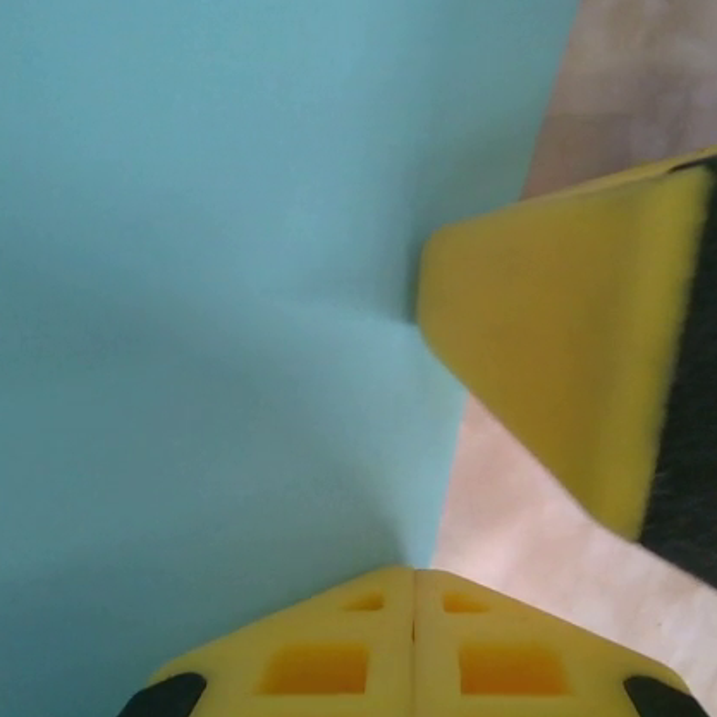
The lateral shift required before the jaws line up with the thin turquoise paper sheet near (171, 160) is 2.5 cm to the left.
